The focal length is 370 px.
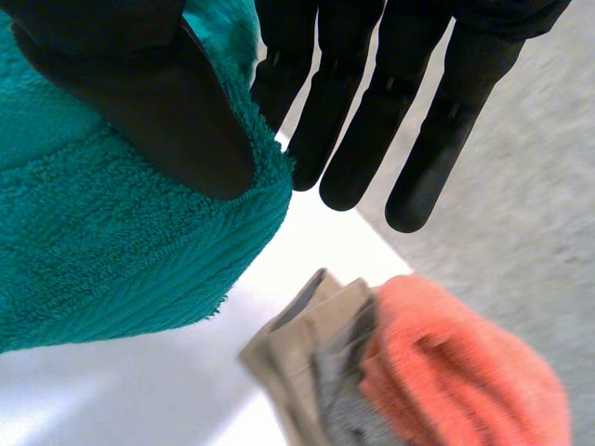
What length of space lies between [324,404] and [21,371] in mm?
205

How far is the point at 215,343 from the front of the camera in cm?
32.2

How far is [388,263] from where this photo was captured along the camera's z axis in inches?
25.30

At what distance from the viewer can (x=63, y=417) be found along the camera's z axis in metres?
0.22

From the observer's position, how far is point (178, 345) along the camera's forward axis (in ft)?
0.99

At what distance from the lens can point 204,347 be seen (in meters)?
0.31

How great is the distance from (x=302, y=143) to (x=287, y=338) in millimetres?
209

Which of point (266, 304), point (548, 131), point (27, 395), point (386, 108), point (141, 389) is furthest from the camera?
point (548, 131)

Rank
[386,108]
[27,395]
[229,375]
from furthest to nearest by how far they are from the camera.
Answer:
[229,375], [27,395], [386,108]

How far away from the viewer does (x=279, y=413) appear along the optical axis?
311mm

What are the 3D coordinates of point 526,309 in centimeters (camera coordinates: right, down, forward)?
(39.3, 15.2, 61.4)

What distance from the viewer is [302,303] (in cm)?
40.8

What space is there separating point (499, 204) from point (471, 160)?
8.5 cm

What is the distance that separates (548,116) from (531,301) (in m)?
0.30

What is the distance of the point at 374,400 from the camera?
0.25 meters

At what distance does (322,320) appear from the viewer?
345 mm

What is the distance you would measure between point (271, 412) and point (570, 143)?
543 millimetres

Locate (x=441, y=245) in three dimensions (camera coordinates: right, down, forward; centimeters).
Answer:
(26.0, 4.6, 64.8)

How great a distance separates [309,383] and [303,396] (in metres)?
0.01

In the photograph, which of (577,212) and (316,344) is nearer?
(316,344)

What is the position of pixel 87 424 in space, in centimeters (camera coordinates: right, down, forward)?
(-13.0, 12.9, 22.9)

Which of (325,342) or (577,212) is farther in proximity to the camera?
(577,212)

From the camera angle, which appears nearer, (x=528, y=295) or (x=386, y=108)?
(x=386, y=108)
